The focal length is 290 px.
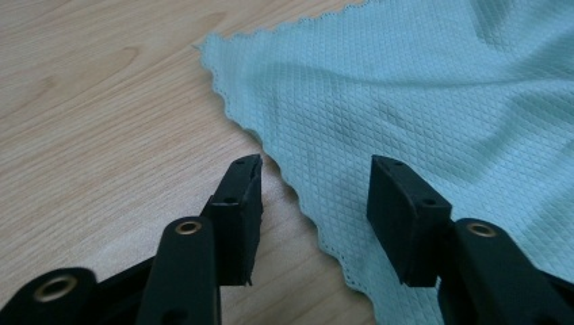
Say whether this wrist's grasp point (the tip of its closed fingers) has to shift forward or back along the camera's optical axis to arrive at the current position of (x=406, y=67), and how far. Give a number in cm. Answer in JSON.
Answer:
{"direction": "forward", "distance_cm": 3.1}

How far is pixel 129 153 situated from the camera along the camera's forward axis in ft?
0.405

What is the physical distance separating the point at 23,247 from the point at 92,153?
41mm

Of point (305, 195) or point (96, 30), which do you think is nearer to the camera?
point (305, 195)

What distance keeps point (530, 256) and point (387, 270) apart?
0.043 meters

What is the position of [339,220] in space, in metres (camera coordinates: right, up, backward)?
(0.017, -0.018, -0.094)

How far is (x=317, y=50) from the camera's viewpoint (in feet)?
0.493

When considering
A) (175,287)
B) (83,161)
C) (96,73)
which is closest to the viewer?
(175,287)

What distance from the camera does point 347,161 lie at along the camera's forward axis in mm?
103

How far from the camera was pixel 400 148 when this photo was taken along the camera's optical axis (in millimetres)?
103

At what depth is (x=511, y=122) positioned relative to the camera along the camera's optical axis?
116 mm

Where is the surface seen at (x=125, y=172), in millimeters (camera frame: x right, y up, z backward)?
(-66, -4, -119)

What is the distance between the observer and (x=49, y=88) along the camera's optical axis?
140 mm

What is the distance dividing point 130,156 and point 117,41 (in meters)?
0.075

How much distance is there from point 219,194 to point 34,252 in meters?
0.083

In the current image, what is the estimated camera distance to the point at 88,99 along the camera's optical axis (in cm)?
13.7

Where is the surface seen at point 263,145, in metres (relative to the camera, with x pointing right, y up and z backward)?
(-0.009, 0.006, -0.106)

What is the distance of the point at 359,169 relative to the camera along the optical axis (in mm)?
101

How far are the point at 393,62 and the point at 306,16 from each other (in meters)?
0.056

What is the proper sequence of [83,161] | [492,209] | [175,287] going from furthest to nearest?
[83,161], [492,209], [175,287]

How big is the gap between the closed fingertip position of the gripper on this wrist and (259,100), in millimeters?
40

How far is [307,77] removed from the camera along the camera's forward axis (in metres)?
0.124

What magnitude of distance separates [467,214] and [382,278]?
1.39 inches

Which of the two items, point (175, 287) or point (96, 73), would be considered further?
point (96, 73)

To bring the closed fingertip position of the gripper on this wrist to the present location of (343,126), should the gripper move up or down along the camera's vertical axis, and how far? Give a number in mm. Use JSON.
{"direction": "up", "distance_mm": 21}

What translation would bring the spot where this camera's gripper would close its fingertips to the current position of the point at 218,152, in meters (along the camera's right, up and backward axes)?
(-0.038, 0.012, -0.010)
